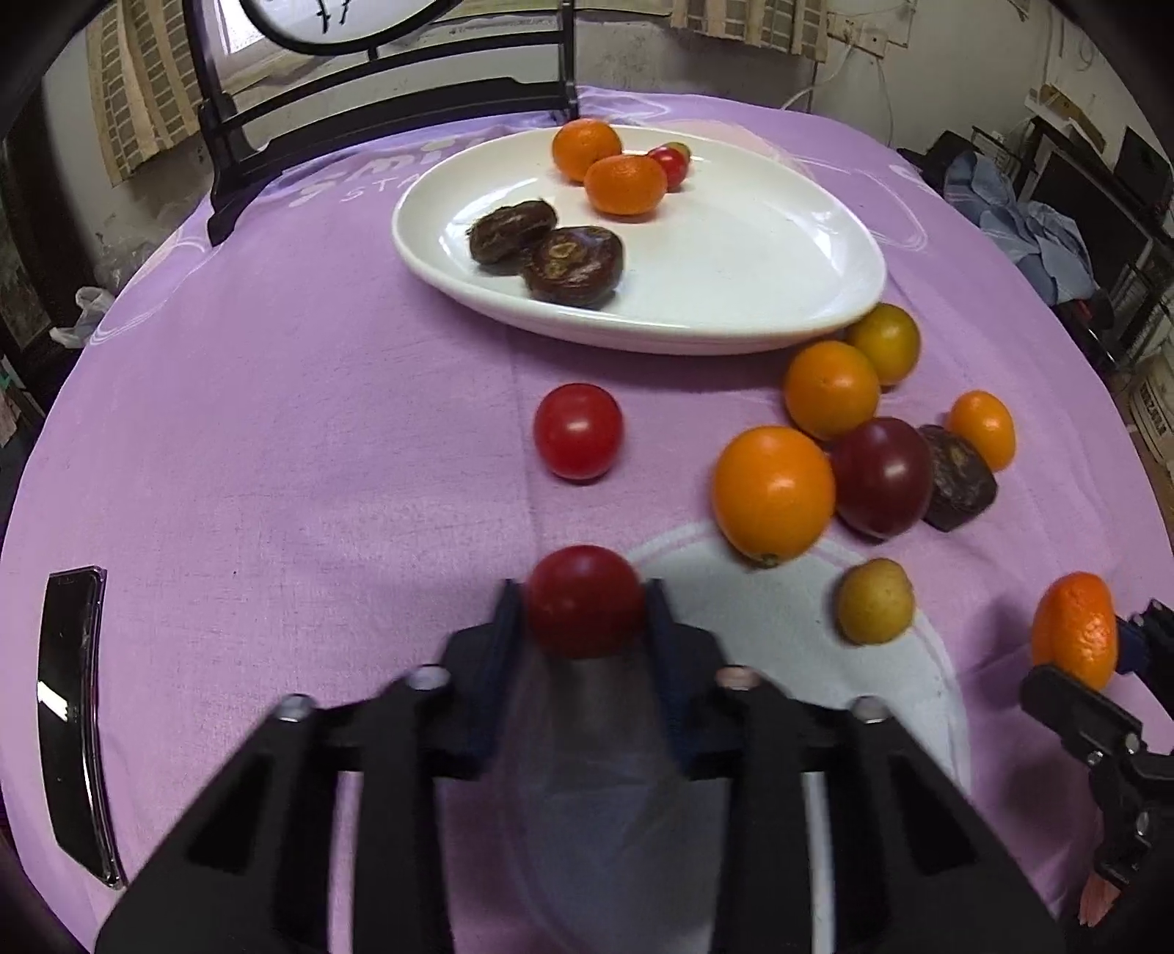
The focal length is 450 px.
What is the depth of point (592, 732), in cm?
10.8
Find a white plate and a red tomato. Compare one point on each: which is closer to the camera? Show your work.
White plate: at (748, 260), depth ≈ 20.5 cm
Red tomato: at (585, 594), depth ≈ 10.3 cm
Depths: 10.3 < 20.5
Closer: red tomato
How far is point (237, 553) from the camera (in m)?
0.129
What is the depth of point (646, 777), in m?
0.101
